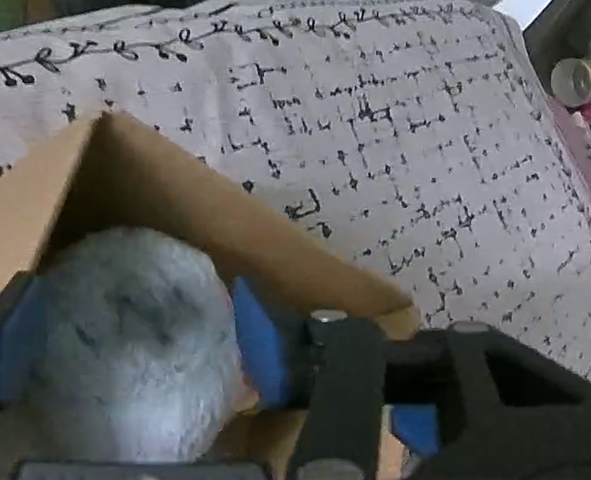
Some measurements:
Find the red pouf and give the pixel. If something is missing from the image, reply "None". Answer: None
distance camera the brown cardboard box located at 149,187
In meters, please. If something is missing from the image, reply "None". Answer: 0.218 m.
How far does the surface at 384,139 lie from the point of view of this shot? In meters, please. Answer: The depth is 0.436 m.
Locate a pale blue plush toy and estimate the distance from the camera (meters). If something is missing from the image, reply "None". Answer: 136,353, 0.195 m
